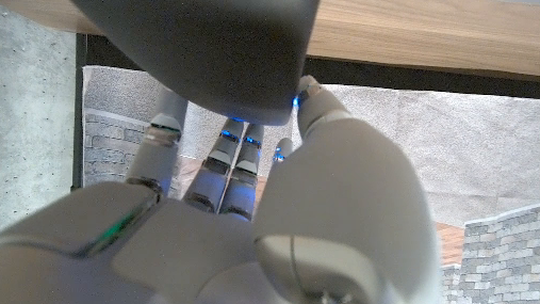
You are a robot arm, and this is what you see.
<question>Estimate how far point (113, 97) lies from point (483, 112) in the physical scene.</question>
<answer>Best guess: 767 mm.</answer>
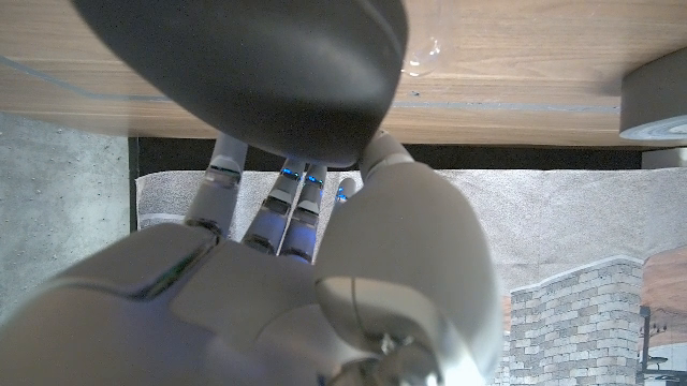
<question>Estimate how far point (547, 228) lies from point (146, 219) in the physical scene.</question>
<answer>Best guess: 854 mm.</answer>
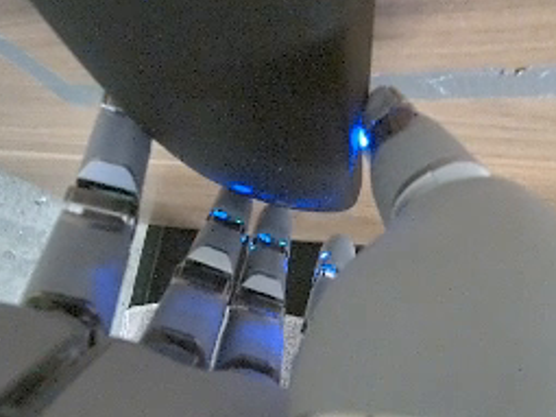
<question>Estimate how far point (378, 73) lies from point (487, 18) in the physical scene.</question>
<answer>Best guess: 48 mm.</answer>
